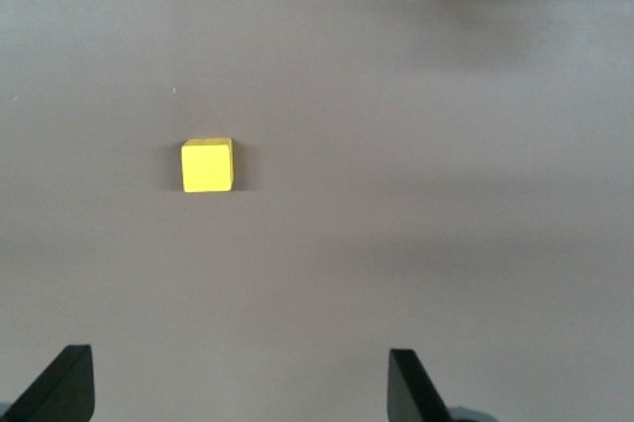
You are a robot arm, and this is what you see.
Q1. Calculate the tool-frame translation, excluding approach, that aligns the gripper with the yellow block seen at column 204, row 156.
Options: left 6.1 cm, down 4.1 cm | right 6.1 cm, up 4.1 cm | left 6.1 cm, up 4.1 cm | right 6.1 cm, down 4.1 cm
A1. left 6.1 cm, up 4.1 cm

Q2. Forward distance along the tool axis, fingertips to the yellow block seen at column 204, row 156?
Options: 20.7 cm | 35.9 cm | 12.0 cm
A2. 35.9 cm

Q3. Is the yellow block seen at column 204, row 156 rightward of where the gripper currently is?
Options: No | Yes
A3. No

